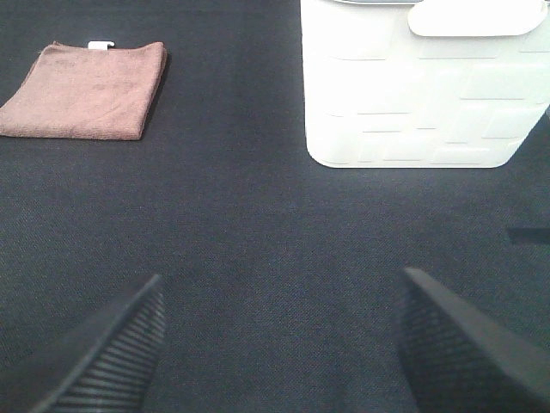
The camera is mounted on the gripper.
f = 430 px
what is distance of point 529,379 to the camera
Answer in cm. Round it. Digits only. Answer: 7
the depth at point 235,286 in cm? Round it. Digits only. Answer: 37
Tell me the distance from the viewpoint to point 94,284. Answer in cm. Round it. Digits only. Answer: 38
